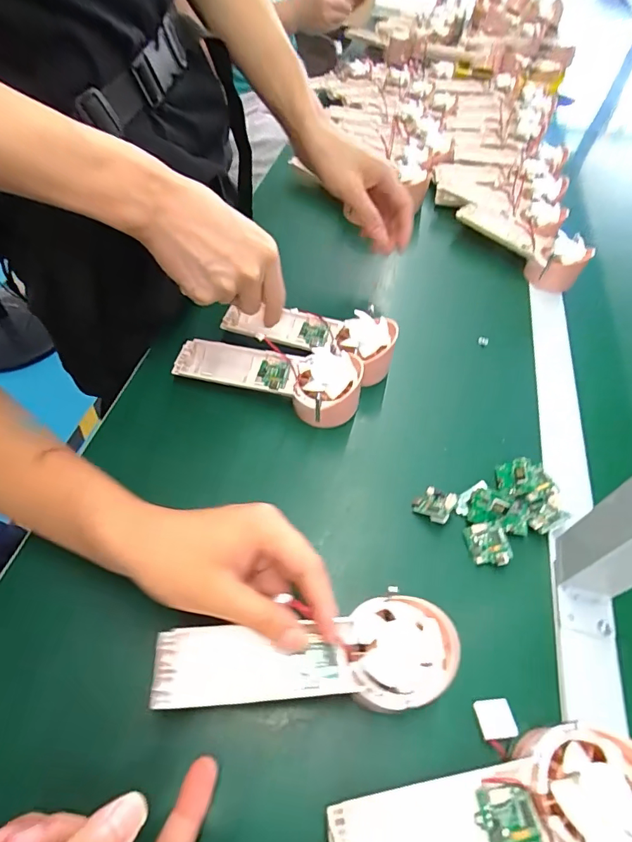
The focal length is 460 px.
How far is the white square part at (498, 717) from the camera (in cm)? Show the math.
Endpoints: (489, 699), (503, 740)
Actual size ≈ 2.8 cm
Size in pixels = √((503 − 489)² + (740 − 699)²) = 43 px
Distance from the camera = focal length × actual size ÷ size in pixels = 460 × 2.8 ÷ 43 = 30.0 cm
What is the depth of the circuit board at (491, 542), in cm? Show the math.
Endpoints: (466, 545), (510, 545)
Actual size ≈ 3.5 cm
Size in pixels = 510 − 466 = 44 px
Distance from the camera = focal length × actual size ÷ size in pixels = 460 × 3.5 ÷ 44 = 36.6 cm
